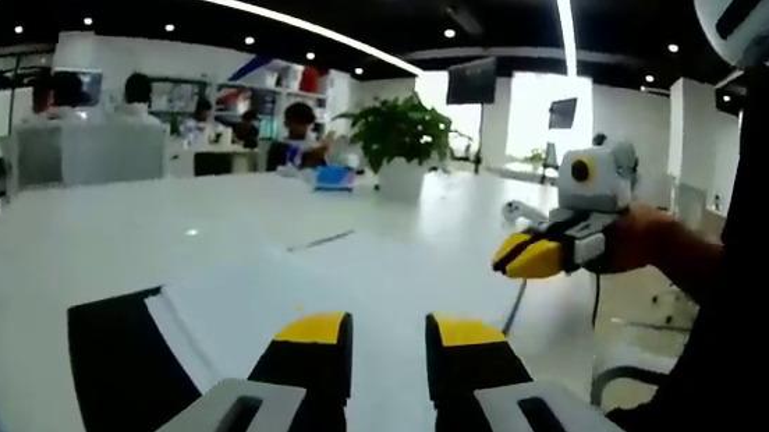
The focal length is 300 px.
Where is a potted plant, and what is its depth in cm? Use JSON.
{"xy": [400, 135], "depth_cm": 80.6}
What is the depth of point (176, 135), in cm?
253.3
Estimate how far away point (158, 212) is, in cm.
49.8
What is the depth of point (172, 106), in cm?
374.0
